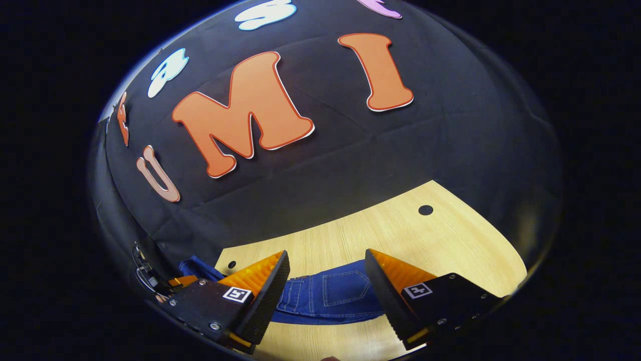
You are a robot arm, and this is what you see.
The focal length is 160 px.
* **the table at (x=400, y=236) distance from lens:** 40.8 centimeters
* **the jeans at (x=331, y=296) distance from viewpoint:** 31.2 centimeters
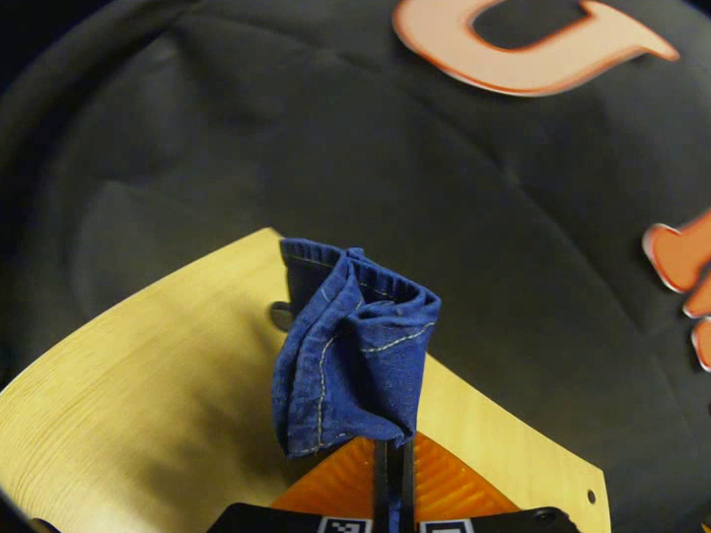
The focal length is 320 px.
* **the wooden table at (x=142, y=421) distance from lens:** 21.1 centimeters
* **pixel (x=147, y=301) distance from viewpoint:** 32.6 centimeters
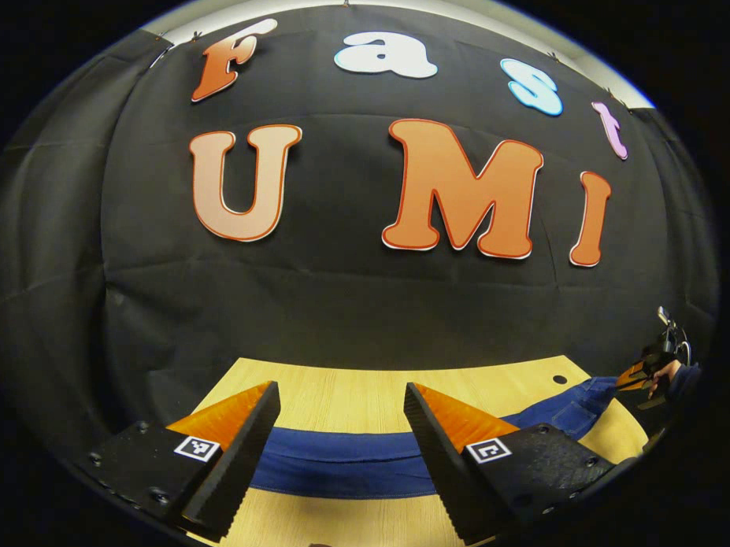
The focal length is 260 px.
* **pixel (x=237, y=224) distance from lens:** 46.9 centimeters
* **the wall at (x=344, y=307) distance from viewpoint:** 55.7 centimeters
